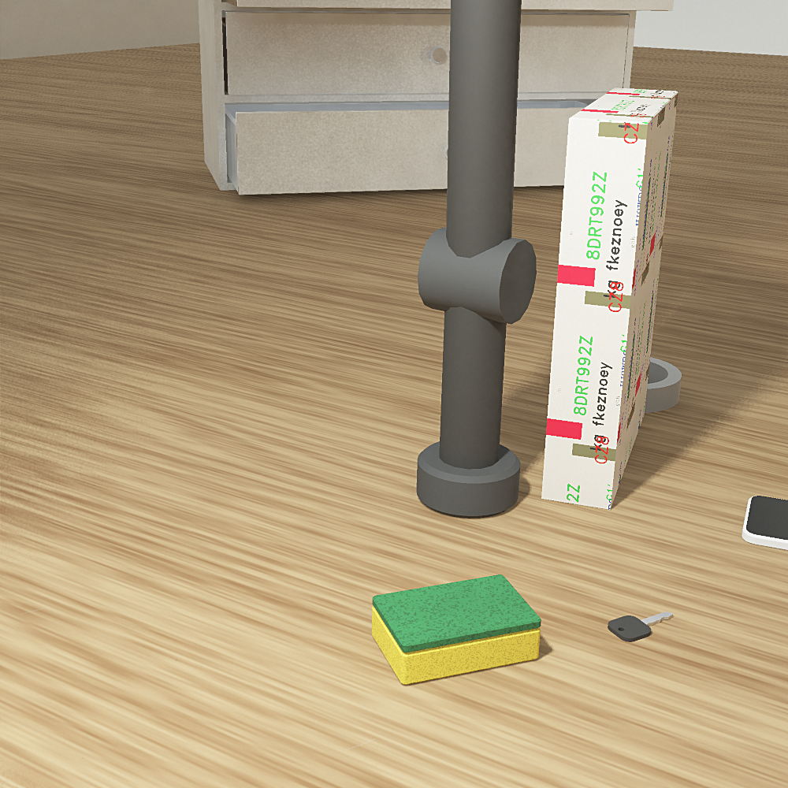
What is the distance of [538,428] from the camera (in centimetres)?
103.5

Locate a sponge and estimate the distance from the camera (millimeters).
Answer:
(455, 628), 674 millimeters

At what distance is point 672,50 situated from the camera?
17.078 ft

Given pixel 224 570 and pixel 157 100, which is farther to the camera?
pixel 157 100

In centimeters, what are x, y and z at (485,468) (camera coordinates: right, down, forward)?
(6.9, 5.6, 86.9)

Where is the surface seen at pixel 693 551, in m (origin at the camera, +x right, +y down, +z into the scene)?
(0.215, 0.113, 0.826)

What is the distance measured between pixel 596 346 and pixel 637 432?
209mm

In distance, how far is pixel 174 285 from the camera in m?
1.446

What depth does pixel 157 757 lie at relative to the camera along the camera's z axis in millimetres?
606

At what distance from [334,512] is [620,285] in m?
0.271

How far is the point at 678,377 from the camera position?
1098 mm

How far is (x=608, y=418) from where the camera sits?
2.820ft

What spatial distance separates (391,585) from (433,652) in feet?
0.373

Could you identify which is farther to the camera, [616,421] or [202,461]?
[202,461]

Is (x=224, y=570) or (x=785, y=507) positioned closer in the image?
(x=224, y=570)

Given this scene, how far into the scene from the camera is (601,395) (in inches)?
33.68

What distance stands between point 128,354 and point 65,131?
62.59 inches

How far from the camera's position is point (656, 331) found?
1308mm
